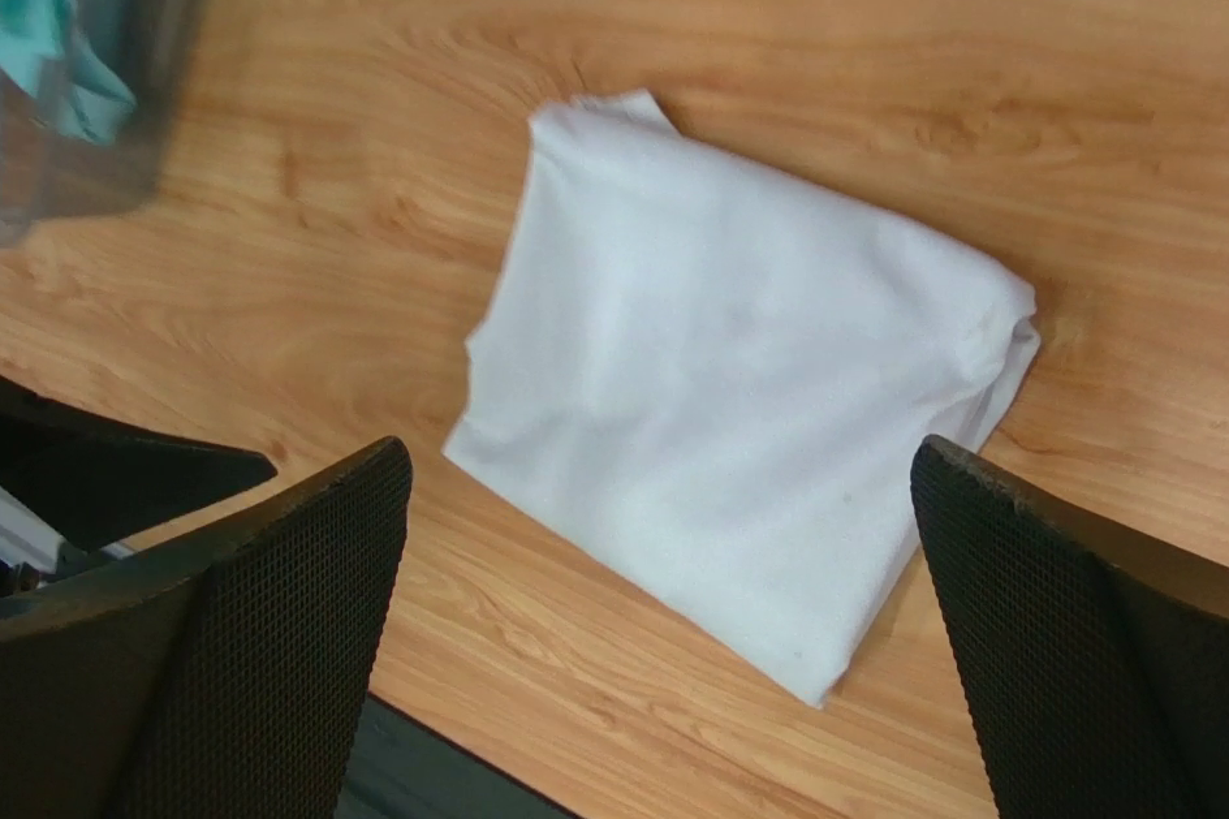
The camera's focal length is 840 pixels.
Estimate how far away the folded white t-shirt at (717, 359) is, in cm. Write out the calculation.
True size ≈ 18.5 cm
Endpoints: (606, 565), (813, 184)
Size in the image = √((813 - 606)² + (565 - 184)²) = 434 px
Distance = focal length · true size / size in the image = 840 · 18.5 / 434 = 35.8 cm
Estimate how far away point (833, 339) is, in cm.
33.7
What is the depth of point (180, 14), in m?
0.534
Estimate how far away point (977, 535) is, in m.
0.118
